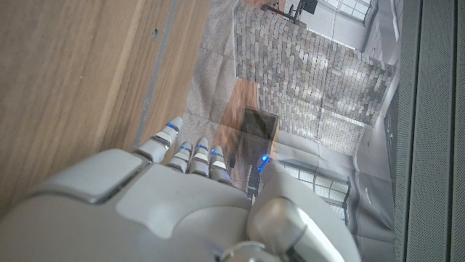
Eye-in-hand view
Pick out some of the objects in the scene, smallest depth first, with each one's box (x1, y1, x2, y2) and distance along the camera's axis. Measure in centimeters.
1. printed fabric backdrop: [177, 0, 402, 261], 61.2 cm
2. gray perforated panel: [395, 1, 421, 262], 122.3 cm

